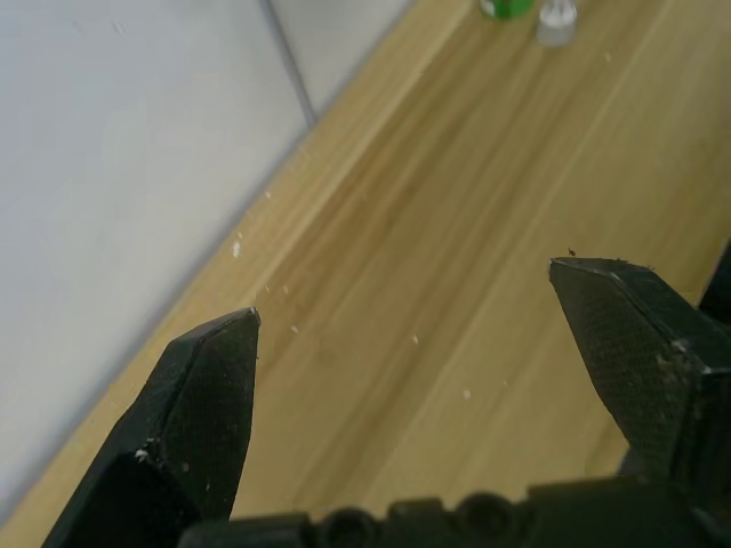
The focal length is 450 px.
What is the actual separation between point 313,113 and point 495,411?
28.6 centimetres

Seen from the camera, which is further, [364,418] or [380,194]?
[380,194]

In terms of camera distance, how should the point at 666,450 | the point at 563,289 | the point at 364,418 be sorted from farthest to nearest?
the point at 364,418
the point at 563,289
the point at 666,450

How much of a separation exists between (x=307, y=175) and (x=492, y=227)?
0.165m

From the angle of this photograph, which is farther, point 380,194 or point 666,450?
point 380,194

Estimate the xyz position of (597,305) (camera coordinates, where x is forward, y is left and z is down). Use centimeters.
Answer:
(8.2, -4.3, 0.6)

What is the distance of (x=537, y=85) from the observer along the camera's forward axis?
1.248 feet

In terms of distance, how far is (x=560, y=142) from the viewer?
0.355 meters

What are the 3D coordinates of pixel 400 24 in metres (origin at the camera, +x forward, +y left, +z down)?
(0.426, -0.032, -0.236)

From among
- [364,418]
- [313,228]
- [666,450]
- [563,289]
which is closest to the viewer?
[666,450]

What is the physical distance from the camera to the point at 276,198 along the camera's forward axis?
38.9cm

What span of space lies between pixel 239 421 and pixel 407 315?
0.801 ft

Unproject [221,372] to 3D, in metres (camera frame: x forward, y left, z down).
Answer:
(0.082, 0.027, 0.019)

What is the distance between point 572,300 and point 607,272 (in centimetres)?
1.4

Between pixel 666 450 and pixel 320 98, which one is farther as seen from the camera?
pixel 320 98

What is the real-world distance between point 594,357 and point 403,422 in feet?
0.725

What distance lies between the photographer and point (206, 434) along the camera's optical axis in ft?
0.237

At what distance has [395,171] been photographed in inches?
14.83

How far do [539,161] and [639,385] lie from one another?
1.030 ft

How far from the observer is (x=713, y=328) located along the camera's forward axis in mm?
64

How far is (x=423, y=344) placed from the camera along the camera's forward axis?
311 mm

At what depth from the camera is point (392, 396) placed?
299 mm

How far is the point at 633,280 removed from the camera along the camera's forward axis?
3.04 inches
